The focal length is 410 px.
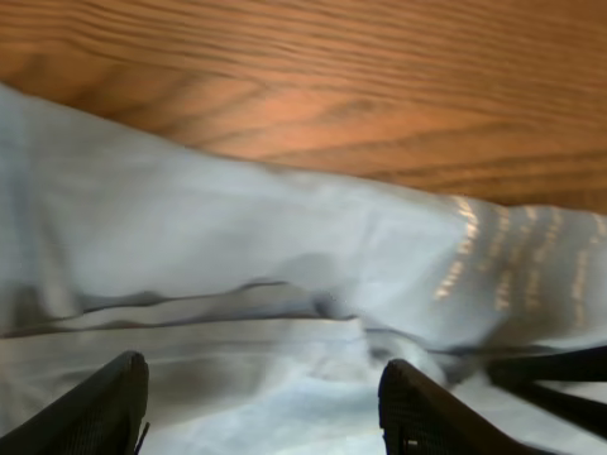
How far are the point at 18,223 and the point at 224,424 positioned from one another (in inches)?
5.15

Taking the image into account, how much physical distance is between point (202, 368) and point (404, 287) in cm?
10.2

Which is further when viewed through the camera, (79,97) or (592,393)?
(592,393)

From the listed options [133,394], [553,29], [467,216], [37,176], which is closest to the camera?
[133,394]

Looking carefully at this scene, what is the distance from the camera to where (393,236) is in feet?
0.626

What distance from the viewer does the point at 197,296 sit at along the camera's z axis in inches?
7.05

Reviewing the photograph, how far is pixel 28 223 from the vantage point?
15.5 cm

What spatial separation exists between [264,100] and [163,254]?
82 mm

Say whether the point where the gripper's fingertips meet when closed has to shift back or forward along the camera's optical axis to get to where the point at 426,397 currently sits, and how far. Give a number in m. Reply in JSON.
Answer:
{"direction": "back", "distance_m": 0.020}

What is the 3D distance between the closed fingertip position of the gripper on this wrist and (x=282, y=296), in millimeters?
95

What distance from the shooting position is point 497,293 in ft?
0.735

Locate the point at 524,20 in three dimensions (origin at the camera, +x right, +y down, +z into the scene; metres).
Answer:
(0.112, -0.105, 0.218)

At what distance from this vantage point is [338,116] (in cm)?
19.7

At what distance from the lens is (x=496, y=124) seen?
224mm

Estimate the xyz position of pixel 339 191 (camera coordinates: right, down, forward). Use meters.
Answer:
(0.016, -0.016, 0.186)

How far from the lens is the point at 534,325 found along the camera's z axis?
0.771 feet

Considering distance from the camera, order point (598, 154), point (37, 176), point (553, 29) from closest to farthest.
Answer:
point (37, 176)
point (553, 29)
point (598, 154)

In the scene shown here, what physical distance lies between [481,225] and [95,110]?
0.181m

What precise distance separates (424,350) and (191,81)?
17.3 centimetres

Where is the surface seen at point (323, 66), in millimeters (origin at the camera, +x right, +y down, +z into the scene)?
(9, -74, 191)

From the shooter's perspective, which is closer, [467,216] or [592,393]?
[467,216]

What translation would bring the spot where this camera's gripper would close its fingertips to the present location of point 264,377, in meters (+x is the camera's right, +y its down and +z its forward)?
(-0.008, 0.036, 0.095)

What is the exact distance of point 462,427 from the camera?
0.212ft

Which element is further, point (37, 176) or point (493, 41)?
point (493, 41)

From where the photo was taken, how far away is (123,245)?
0.538 ft

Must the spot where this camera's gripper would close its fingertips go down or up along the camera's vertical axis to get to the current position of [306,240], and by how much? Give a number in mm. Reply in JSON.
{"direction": "up", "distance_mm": 28}

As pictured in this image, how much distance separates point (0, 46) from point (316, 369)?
0.191 m
